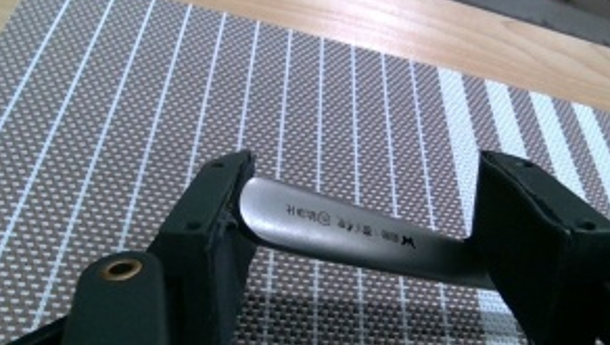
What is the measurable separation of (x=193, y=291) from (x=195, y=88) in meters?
0.094

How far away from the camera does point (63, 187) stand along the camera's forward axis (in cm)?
12.0

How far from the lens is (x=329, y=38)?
179mm

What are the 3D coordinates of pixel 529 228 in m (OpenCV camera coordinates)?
(0.039, 0.010, 0.078)

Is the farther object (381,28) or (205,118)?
(381,28)

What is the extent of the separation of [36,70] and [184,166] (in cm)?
5.4

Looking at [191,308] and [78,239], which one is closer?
[191,308]

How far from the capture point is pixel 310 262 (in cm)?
12.7

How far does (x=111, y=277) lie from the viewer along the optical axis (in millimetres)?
64

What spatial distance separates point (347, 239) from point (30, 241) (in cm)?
7.8

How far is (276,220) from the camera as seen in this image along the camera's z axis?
0.081 meters

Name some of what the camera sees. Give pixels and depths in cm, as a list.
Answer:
- steel utensil handle (343,228): 8.6 cm
- striped placemat (145,99): 14.1 cm

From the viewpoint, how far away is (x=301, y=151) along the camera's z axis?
14.6cm

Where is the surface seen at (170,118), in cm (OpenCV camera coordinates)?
(-4.1, -1.7, 14.0)

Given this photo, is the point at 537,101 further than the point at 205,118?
Yes

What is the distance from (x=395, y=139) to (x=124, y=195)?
90 mm

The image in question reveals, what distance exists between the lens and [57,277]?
0.109 meters

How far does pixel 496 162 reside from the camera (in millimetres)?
90
